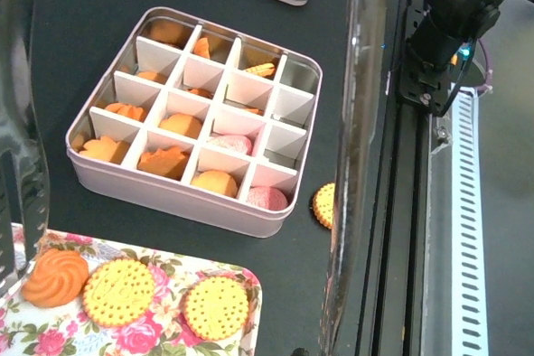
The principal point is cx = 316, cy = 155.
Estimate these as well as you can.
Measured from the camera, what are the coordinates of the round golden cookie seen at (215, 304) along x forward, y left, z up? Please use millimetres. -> (300, 77, -115)
